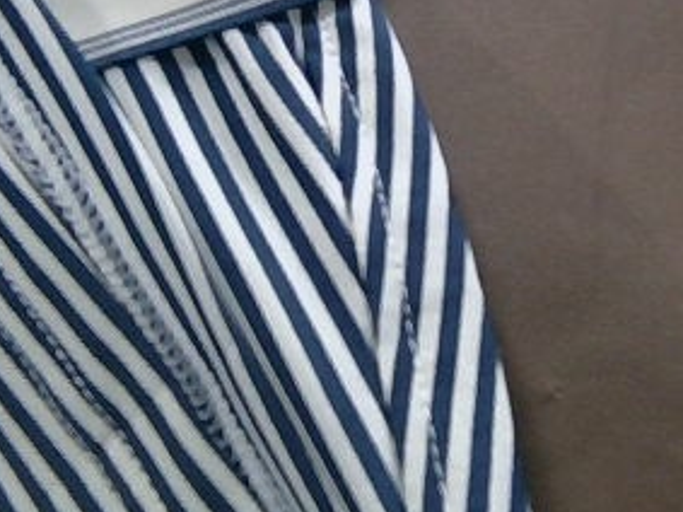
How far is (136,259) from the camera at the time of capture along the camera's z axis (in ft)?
0.635

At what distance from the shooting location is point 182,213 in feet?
0.629

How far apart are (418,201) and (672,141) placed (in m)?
0.044

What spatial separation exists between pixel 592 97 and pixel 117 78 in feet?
0.273

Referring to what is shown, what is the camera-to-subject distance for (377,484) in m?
0.173

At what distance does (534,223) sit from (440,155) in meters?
0.020

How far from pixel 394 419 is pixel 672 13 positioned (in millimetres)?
84

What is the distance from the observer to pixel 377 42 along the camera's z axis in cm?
19.3

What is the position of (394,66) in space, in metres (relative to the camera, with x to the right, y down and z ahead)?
(0.009, -0.033, 0.192)

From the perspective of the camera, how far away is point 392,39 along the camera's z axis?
19.3 cm

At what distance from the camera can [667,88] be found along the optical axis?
0.188 metres

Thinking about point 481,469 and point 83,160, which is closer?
point 481,469

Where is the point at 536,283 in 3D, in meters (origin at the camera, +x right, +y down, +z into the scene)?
(0.033, 0.005, 0.188)

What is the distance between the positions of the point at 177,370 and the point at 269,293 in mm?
22

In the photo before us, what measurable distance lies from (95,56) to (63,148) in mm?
17

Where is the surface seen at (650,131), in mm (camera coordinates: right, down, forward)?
(53, -21, 188)

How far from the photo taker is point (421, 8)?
0.197 m

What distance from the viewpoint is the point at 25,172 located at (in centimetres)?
19.8

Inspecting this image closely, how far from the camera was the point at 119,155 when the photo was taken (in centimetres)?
19.5

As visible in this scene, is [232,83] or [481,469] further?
[232,83]
